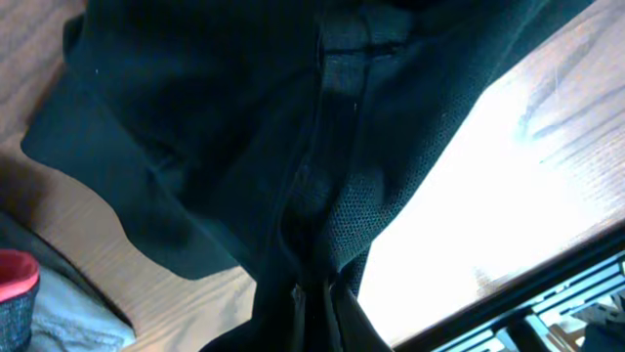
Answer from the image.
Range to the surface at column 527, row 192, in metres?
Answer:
0.263 m
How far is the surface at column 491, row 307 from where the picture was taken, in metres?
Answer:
0.328 m
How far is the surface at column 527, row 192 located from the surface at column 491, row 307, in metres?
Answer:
0.139 m
